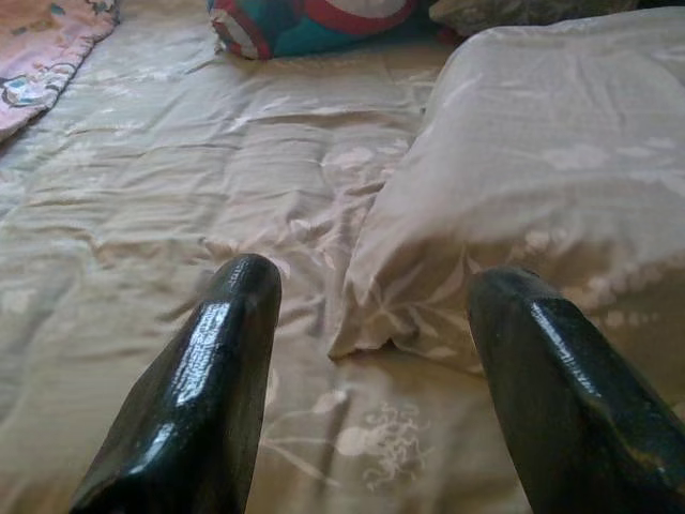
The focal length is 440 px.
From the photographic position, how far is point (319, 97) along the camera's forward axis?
766 millimetres

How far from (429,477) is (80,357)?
1.025 ft

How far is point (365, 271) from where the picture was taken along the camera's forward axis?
1.210 ft

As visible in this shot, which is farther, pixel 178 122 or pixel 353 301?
pixel 178 122

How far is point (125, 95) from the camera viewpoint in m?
0.803

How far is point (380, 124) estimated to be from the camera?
27.13 inches

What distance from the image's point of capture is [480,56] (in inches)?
24.76

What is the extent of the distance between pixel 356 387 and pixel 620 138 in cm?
34.5

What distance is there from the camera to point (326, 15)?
83.7 cm

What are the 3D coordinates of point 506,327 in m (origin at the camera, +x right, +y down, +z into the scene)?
(0.033, 0.014, 0.083)

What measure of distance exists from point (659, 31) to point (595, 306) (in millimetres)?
509

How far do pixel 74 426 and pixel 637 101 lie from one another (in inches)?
24.58

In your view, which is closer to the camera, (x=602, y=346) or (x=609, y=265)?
(x=602, y=346)

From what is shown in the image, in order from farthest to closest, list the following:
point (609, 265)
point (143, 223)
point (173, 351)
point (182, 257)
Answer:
point (143, 223)
point (182, 257)
point (609, 265)
point (173, 351)

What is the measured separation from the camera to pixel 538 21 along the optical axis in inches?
33.07

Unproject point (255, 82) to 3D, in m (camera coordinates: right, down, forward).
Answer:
(-0.162, -0.335, 0.819)

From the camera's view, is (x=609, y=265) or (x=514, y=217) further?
(x=514, y=217)

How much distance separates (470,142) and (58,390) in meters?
0.442

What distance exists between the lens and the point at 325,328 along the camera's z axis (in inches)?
15.46

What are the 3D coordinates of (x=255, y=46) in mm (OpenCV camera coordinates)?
(-172, -429, 865)

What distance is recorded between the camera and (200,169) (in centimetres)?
61.4

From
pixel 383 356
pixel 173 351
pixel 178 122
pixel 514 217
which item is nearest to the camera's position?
pixel 173 351

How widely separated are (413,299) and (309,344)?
10.1cm
